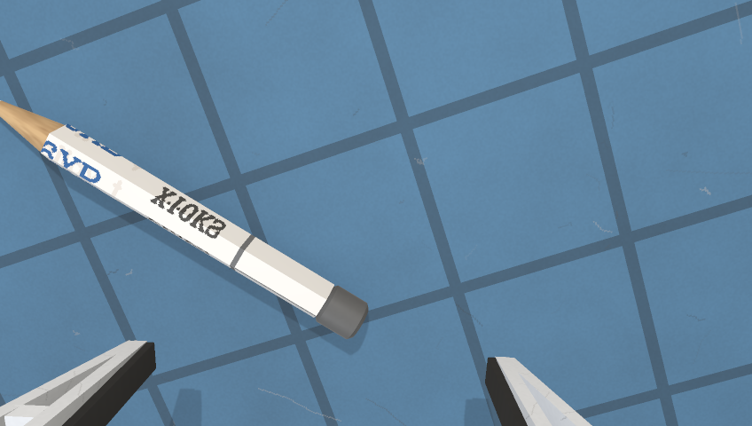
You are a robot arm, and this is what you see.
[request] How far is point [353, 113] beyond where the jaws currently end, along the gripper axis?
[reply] about 0.027 m
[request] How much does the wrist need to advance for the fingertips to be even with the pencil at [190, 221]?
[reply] about 0.017 m
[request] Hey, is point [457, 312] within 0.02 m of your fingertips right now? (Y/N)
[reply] N
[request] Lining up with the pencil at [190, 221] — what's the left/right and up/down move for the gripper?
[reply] left 0.033 m, up 0.027 m
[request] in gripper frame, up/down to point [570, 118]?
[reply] up 0.050 m
